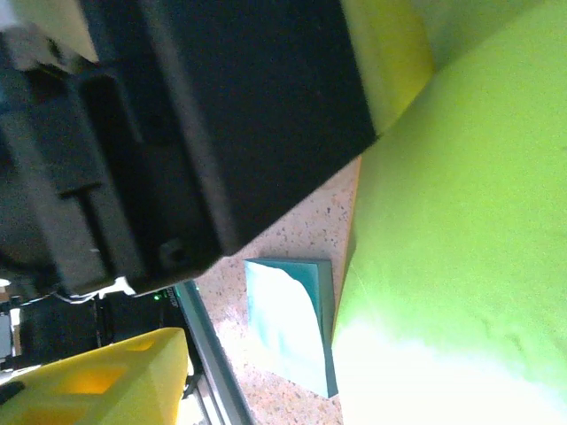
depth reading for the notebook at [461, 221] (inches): 5.6
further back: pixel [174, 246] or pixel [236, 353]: pixel [236, 353]
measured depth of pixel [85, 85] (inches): 2.5
